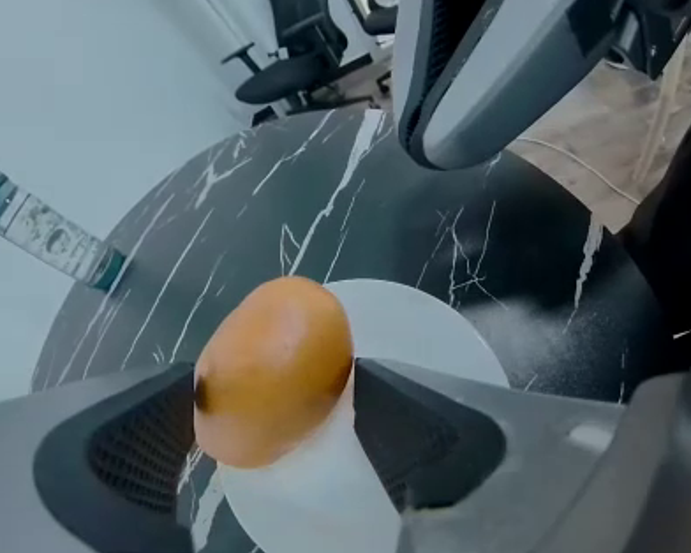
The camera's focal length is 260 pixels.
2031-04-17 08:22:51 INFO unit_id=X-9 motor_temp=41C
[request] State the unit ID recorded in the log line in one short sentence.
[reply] The unit ID is X-9.
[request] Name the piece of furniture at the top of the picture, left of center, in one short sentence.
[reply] It is a black office chair.
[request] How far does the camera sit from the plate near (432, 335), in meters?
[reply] Around 0.130 m.
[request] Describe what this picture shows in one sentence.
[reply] A gripper holds an orange-brown, rounded object over a white disc on a dark round table with white veins, with another gripper part above and an office chair in the background.
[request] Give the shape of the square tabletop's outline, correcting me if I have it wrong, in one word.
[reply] Round
